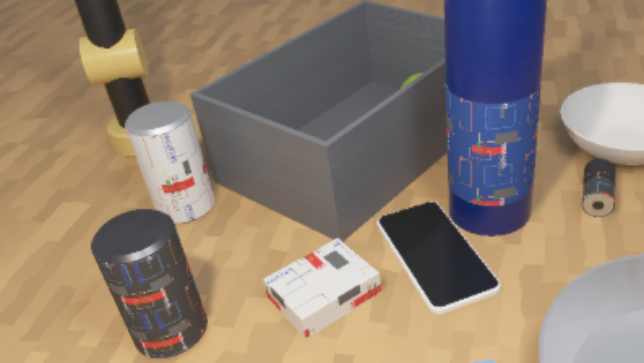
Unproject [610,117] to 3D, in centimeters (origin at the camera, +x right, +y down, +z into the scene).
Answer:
(35.7, -7.9, 79.6)

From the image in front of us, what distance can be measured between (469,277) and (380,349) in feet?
0.366

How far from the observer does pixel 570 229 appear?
66.0 cm

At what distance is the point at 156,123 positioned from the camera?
0.693 meters

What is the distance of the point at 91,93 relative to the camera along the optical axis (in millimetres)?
1050

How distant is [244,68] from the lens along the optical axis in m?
0.780

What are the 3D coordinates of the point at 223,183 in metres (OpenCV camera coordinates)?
(-0.114, 0.003, 0.800)

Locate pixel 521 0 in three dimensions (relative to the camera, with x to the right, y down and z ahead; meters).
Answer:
(0.162, -0.147, 0.532)

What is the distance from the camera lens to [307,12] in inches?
47.88

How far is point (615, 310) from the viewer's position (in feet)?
1.823

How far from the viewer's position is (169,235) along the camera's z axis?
0.547 meters

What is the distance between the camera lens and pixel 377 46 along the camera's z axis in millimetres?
926

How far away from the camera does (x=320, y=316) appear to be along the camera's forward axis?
1.937 ft
